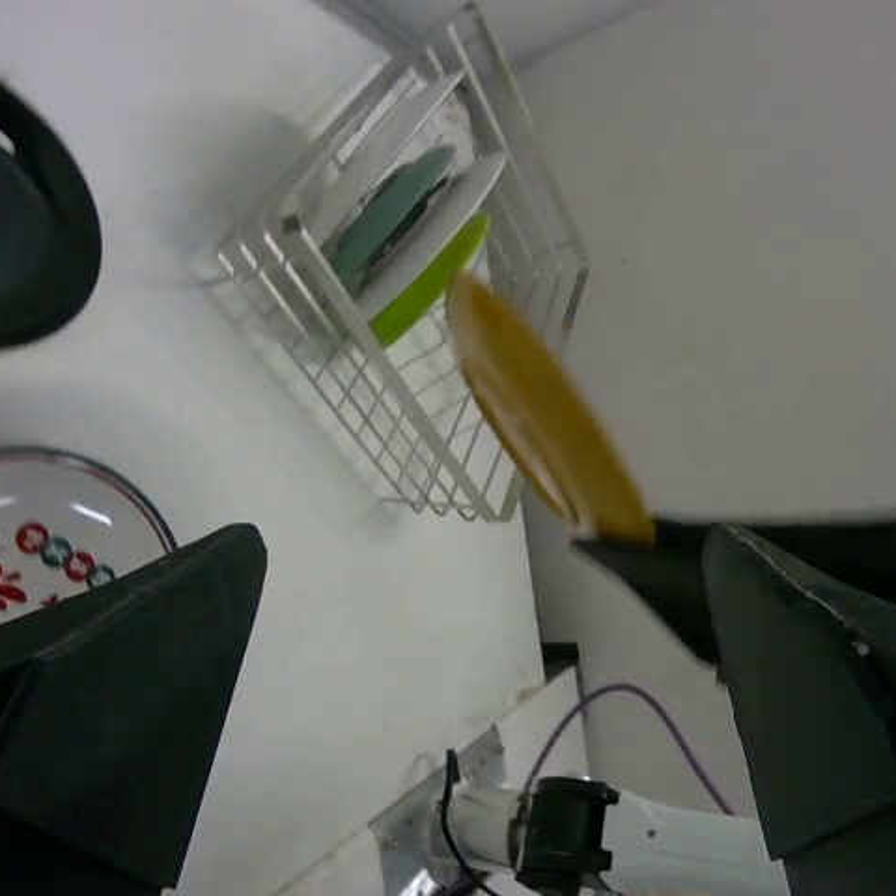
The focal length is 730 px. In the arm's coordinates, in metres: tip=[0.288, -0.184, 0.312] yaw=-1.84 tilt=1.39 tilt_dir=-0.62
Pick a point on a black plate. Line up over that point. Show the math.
Black plate: pixel (2, 223)
Spot straight below the gripper: left of the image
Error right in the image ≈ 0.029 m
Error up in the image ≈ 0.195 m
Image right, in the arm's axes = (cos(yaw), sin(yaw)) = (cos(-1.84), sin(-1.84)) = (-0.266, -0.964)
Image up, in the arm's axes = (-sin(yaw), cos(yaw)) = (0.964, -0.266)
Move = error right × image right + error up × image up = 0.029 × (-0.266, -0.964) + 0.195 × (0.964, -0.266) = (0.180, -0.080) m
New position = tip + move = (0.288, -0.184) + (0.180, -0.080) = (0.468, -0.264) m
Length of the move = √(0.180² + (-0.080)²) = 0.197 m
Already lined up (within 0.02 m)? 0.197 ≥ 0.02, so no
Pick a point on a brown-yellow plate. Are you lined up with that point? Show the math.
Brown-yellow plate: pixel (579, 475)
Spot straight below the gripper: left of the image
Error right in the image ≈ 0.111 m
Error up in the image ≈ 0.043 m
Image right, in the arm's axes = (cos(yaw), sin(yaw)) = (cos(-1.84), sin(-1.84)) = (-0.266, -0.964)
Image up, in the arm's axes = (-sin(yaw), cos(yaw)) = (0.964, -0.266)
Move = error right × image right + error up × image up = 0.111 × (-0.266, -0.964) + 0.043 × (0.964, -0.266) = (0.012, -0.118) m
New position = tip + move = (0.288, -0.184) + (0.012, -0.118) = (0.300, -0.302) m
Length of the move = √(0.012² + (-0.118)²) = 0.119 m
Lined up (within 0.02 m)? 0.119 ≥ 0.02, so no
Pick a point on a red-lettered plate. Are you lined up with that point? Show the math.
Red-lettered plate: pixel (14, 531)
Spot straight below the gripper: left of the image
Error right in the image ≈ 0.067 m
Error up in the image ≈ 0.042 m
Image right, in the arm's axes = (cos(yaw), sin(yaw)) = (cos(-1.84), sin(-1.84)) = (-0.266, -0.964)
Image up, in the arm's axes = (-sin(yaw), cos(yaw)) = (0.964, -0.266)
Move = error right × image right + error up × image up = 0.067 × (-0.266, -0.964) + 0.042 × (0.964, -0.266) = (0.023, -0.076) m
New position = tip + move = (0.288, -0.184) + (0.023, -0.076) = (0.311, -0.260) m
Length of the move = √(0.023² + (-0.076)²) = 0.079 m
Lined up (within 0.02 m)? 0.079 ≥ 0.02, so no
